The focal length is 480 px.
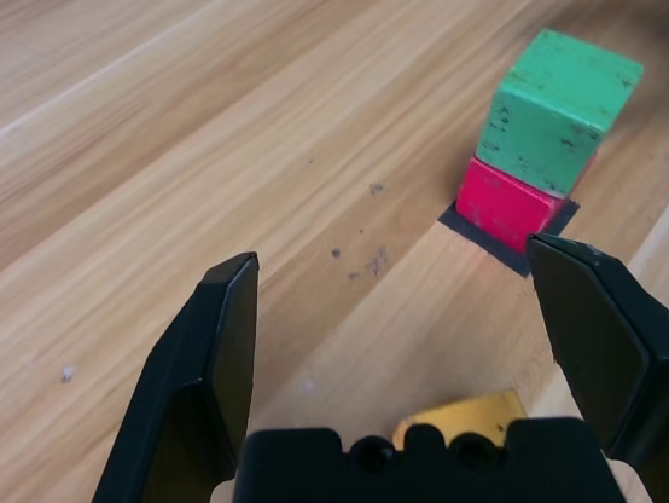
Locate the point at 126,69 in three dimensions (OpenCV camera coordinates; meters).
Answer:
(-0.131, -0.115, 0.296)

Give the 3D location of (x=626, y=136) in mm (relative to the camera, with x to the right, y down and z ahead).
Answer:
(159, -63, 255)

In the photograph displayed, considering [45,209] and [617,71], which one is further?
[45,209]

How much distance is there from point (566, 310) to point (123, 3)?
1.180 feet

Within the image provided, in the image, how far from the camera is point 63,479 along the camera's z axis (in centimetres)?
17.9

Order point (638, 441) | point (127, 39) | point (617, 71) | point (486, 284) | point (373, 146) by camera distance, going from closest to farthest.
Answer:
point (638, 441) < point (617, 71) < point (486, 284) < point (373, 146) < point (127, 39)

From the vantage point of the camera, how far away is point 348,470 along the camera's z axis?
58 millimetres

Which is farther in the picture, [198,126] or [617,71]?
[198,126]

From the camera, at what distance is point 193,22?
1.044 feet

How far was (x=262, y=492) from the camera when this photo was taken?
0.184 ft

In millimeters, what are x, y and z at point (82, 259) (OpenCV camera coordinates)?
(-120, 4, 227)

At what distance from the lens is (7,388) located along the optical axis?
0.645 ft

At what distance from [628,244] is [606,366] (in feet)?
0.545

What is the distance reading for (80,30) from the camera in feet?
1.041

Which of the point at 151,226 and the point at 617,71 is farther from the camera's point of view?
the point at 151,226

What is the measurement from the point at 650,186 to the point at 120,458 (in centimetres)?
26.3

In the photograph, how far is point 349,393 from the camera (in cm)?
19.2

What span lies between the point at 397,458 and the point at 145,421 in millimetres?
36

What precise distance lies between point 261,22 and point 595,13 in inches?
8.76

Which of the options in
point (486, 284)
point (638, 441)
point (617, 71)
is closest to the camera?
point (638, 441)

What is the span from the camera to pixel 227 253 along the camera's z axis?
0.742 ft

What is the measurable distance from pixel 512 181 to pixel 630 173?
0.312ft

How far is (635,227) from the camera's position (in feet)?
0.741
